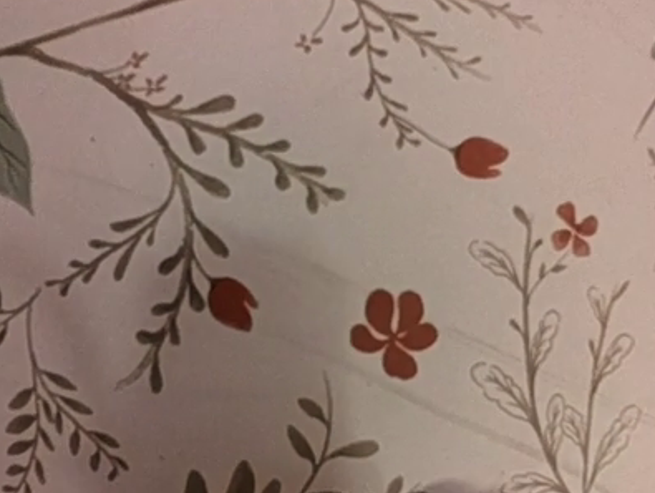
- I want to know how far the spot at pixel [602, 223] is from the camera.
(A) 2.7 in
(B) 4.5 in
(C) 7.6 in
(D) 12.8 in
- B
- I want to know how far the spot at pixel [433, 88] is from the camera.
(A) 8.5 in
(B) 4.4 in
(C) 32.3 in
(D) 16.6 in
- B
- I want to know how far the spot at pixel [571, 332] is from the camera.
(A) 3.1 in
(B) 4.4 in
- B
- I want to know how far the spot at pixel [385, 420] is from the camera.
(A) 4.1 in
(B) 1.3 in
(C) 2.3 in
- A
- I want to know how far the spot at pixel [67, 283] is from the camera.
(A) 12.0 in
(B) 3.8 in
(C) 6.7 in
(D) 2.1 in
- B
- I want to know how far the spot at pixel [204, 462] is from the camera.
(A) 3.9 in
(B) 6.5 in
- A
